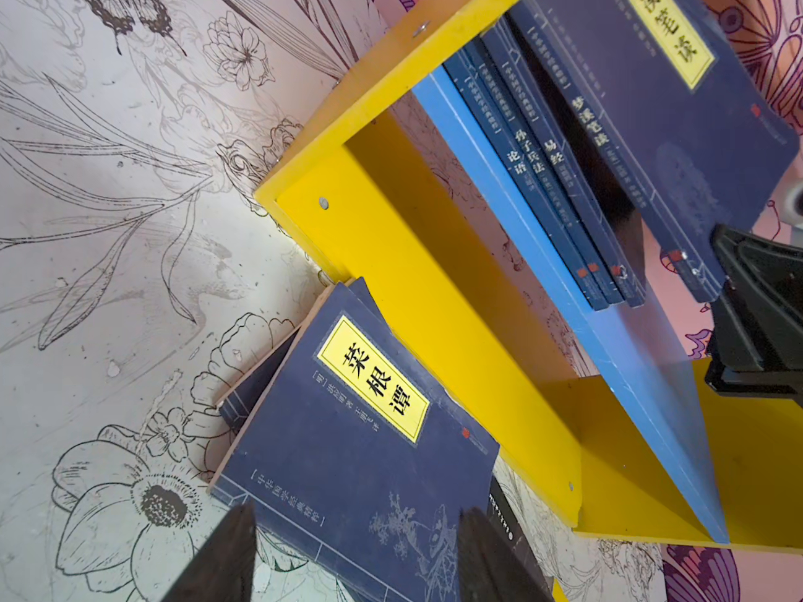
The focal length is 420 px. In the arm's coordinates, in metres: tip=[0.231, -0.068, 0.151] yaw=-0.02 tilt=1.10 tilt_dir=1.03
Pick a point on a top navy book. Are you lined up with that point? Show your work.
Top navy book: pixel (671, 99)
Going straight down, the gripper lands at: (125, 514)
Offset right in the picture: about 0.172 m
Offset up in the picture: about 0.193 m
Picture right, in the arm's axes = (cos(yaw), sin(yaw)) = (cos(-0.02), sin(-0.02)) = (1.000, -0.020)
Picture up, in the arm's axes = (-sin(yaw), cos(yaw)) = (0.020, 1.000)
Move = offset right * picture right + offset up * picture up = 0.172 * (1.000, -0.020) + 0.193 * (0.020, 1.000) = (0.176, 0.190) m
Target = tip + move = (0.231, -0.068) + (0.176, 0.190) = (0.407, 0.122) m
Length of the move = sqrt(0.176^2 + 0.190^2) = 0.259 m
Lined up (within 0.02 m)? 0.259 >= 0.02, so no
